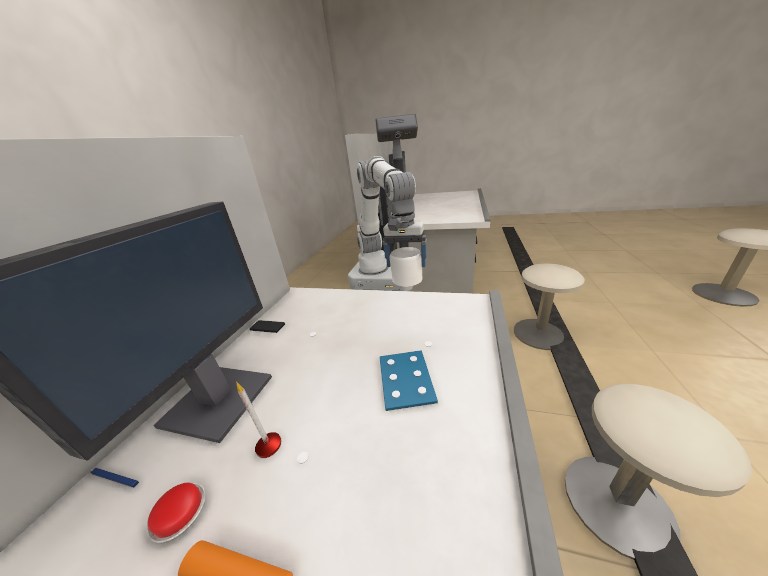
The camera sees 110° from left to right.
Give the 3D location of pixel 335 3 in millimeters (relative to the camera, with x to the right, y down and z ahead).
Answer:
(-736, -4317, 4097)

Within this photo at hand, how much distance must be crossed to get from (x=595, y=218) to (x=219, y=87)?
17.025 feet

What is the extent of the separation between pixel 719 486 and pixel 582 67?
5082mm

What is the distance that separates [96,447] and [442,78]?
210.32 inches

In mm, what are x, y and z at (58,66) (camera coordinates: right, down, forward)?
(-1787, -1216, 1483)

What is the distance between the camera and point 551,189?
14.962 ft

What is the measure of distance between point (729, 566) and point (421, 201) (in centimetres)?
293.6

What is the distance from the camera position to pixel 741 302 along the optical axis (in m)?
2.088

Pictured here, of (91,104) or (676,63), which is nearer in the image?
(91,104)

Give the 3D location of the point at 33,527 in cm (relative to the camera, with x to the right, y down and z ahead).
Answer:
(-72.1, 49.3, 55.5)

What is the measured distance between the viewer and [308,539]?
1.612ft

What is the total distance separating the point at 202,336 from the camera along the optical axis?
71.2 centimetres

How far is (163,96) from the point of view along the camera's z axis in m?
2.003

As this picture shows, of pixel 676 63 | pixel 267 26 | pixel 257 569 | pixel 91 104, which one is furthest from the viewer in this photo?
pixel 676 63

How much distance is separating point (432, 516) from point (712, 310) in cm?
290.0

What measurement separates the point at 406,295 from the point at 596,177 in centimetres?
487.7

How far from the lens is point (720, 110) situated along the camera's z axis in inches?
143.20

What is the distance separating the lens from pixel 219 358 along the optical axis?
0.971 meters

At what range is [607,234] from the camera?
3.616 metres

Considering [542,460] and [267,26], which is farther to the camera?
[267,26]

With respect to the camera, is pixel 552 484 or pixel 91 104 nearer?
pixel 552 484

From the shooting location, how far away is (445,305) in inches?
44.11

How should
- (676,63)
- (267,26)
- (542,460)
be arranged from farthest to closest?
(676,63), (267,26), (542,460)
